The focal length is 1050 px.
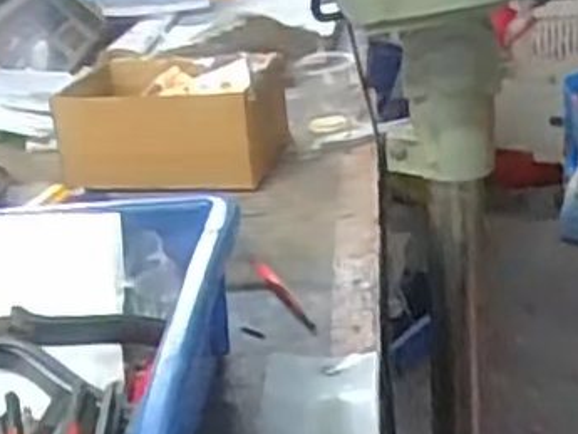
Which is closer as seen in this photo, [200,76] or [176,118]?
[176,118]

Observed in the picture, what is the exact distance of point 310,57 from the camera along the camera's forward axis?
0.83 meters

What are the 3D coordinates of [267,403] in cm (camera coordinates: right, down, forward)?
(-1.0, 8.4, 47.8)

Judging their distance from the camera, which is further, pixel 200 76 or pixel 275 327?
pixel 200 76

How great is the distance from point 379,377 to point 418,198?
0.727 ft

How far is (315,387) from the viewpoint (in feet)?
1.61

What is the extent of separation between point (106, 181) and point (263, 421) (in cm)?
32.9

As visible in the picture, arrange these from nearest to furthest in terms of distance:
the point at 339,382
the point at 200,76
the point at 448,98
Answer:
the point at 339,382 → the point at 448,98 → the point at 200,76

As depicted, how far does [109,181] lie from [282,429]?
0.33 meters

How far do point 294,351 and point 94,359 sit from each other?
10.1 cm

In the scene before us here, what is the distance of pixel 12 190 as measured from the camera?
0.79m

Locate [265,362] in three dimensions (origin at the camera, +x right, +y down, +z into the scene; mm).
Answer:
(-12, 72, 517)

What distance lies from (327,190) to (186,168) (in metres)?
0.10

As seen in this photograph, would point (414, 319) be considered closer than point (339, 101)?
Yes

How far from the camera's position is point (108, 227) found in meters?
0.51

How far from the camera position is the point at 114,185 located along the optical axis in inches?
29.36

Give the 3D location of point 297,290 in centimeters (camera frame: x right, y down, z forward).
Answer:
(0.4, 4.1, 58.7)

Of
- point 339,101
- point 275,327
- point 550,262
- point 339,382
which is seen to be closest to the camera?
point 339,382

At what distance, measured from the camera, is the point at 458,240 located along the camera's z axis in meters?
0.71

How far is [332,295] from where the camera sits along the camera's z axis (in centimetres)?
57.9

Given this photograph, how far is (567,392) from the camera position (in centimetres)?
158.4

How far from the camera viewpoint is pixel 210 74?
78.5cm
